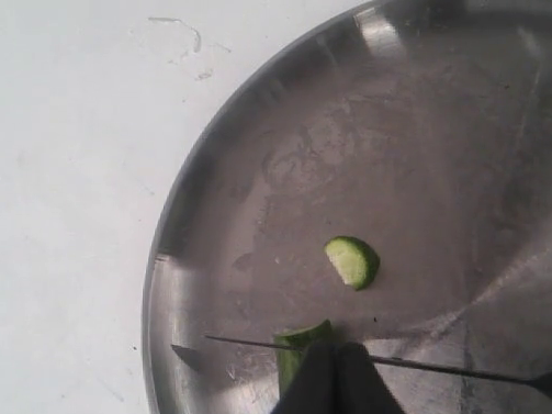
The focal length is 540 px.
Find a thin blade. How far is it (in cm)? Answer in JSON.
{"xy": [441, 369], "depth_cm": 21.0}
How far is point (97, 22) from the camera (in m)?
0.273
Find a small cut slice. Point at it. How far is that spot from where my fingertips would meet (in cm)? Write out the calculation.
Where the fingertips would meet: at (336, 382), depth ≈ 12.0 cm
Small cut slice: at (352, 263), depth ≈ 21.8 cm
Forward = object depth − fingertip depth = 21.8 − 12.0 = 9.8 cm
Right of the fingertips ≈ 0.8 cm
Down from the fingertips ≈ -2.2 cm
Total distance = √(forward² + right² + down²) = √(9.8² + 0.8² + (-2.2)²) = 10.1 cm
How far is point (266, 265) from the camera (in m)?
0.231
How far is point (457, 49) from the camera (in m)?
0.227
